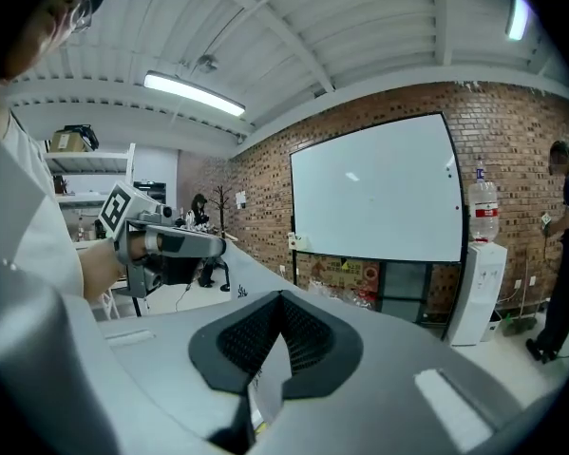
> What's the camera depth reading for the whiteboard near (380, 195)? A rough figure will do.
approx. 96 cm
> What's the camera depth reading for point (328, 218)? A rough figure will do.
approx. 125 cm
> How far does point (276, 186) lie from the point of view of this shot? A rough figure will do.
approx. 249 cm
> Find the distance between point (197, 161) and the camera. A rough figure will do.
approx. 426 cm
> The whiteboard near (380, 195) to point (407, 165), how far? A rough figure will do.
approx. 31 cm
